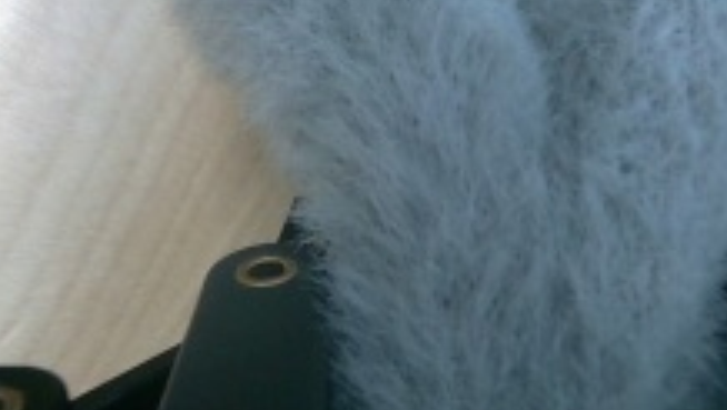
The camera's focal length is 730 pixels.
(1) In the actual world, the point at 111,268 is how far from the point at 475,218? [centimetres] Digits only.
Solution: 8.0
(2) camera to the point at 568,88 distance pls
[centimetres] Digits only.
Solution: 7.8
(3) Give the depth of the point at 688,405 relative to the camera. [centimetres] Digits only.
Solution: 7.1
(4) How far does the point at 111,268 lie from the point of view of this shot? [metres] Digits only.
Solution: 0.132
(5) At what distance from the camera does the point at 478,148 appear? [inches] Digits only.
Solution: 3.0
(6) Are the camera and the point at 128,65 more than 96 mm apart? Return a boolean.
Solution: True
